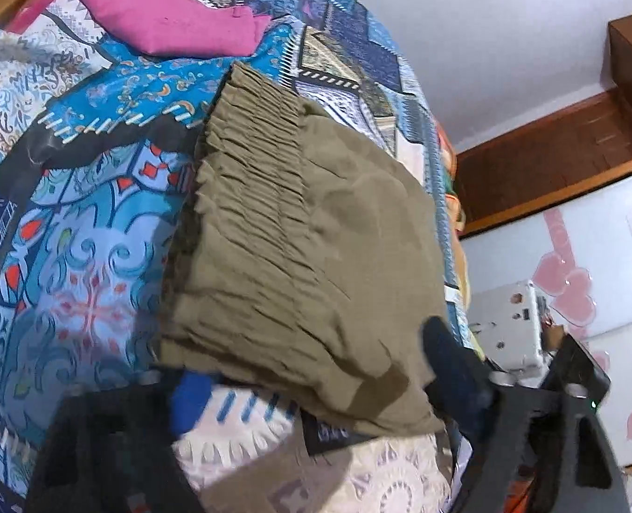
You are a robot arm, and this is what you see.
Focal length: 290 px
> The spot at pixel x=275, y=71 or the spot at pixel x=250, y=442: which one is farther away from the camera?
The spot at pixel x=275, y=71.
> The spot at pixel x=322, y=44 or the patterned bedspread @ x=91, y=247: which one is farther away from the camera?
The spot at pixel x=322, y=44.
> The spot at pixel x=545, y=236 or the spot at pixel x=182, y=457: which one is farther away from the camera?
The spot at pixel x=545, y=236.
> The spot at pixel x=125, y=324 or the spot at pixel x=567, y=225: which one is farther away from the camera?
The spot at pixel x=567, y=225.
> I'd like to know the distance between the spot at pixel x=545, y=236 and the patterned bedspread @ x=91, y=247. [meters]
1.626m.
> What's the as-the-crow-flies distance from the spot at pixel x=125, y=324 to the spot at pixel x=250, y=442? [meters]
0.067m.
> How long would a straight line from the spot at pixel x=182, y=457 to the spot at pixel x=275, y=71 be? [meters]
0.329m.
